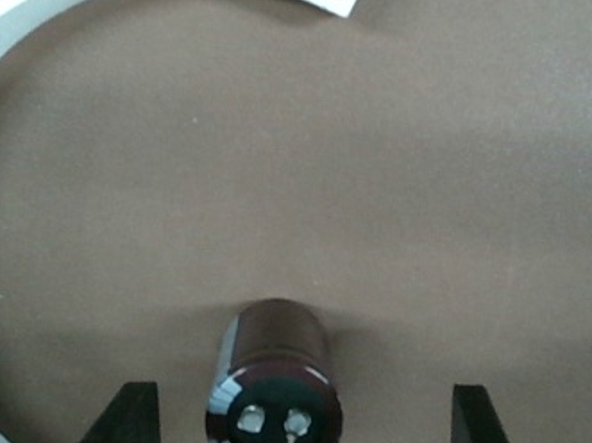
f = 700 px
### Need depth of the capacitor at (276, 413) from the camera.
Its depth is about 0.151 m.

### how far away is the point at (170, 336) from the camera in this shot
Somewhere near 0.194 m.

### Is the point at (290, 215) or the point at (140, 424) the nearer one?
The point at (140, 424) is the nearer one.

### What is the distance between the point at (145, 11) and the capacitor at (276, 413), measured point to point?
approx 0.105 m

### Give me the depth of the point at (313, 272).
Its depth is about 0.192 m.

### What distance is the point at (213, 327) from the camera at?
About 0.195 m.

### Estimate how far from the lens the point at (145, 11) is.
About 0.180 m.

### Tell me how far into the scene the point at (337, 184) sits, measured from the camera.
I'd estimate 0.188 m.

